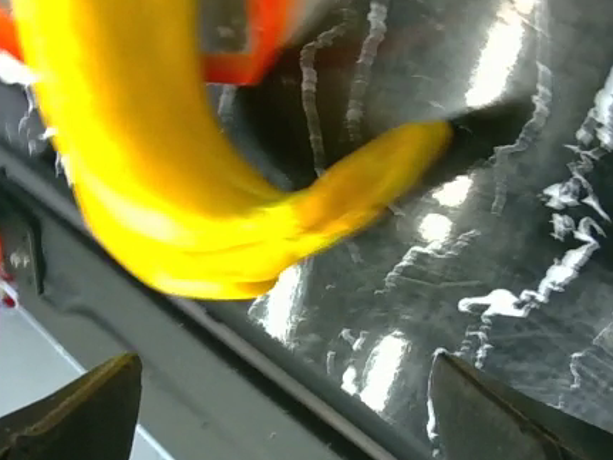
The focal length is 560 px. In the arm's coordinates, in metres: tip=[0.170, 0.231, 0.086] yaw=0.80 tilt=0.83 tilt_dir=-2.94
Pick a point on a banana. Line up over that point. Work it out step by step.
Banana: pixel (167, 194)
Spot straight below the gripper: (430, 278)
Gap right in the image ≈ -0.052 m
Gap up in the image ≈ 0.036 m
Image right, in the arm's axes = (cos(yaw), sin(yaw)) = (cos(0.80), sin(0.80)) = (0.697, 0.717)
Image up, in the arm's axes = (-sin(yaw), cos(yaw)) = (-0.717, 0.697)
Move = gap right × image right + gap up × image up = -0.052 × (0.697, 0.717) + 0.036 × (-0.717, 0.697) = (-0.062, -0.012) m
New position = tip + move = (0.170, 0.231) + (-0.062, -0.012) = (0.108, 0.219) m
Length of the move = √((-0.062)² + (-0.012)²) = 0.063 m
Lined up before moving (within 0.02 m)? 0.063 ≥ 0.02, so no
